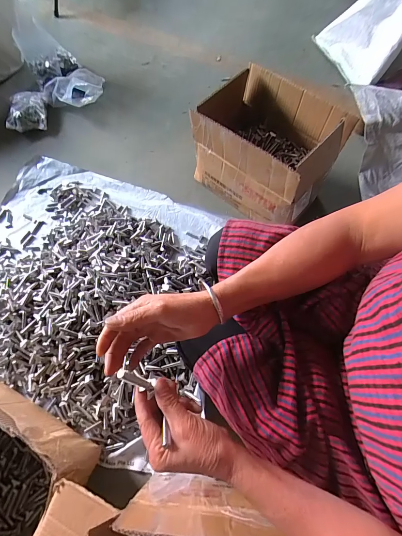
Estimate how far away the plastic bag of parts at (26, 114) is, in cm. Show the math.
Edge pixels: (5, 119), (47, 119)
True span ~ 15.6 cm
Apparent span = 47 - 5 = 42 px
Focal length ~ 280 px
Depth = focal length * true span / apparent span = 280 * 15.6 / 42 = 104.0 cm
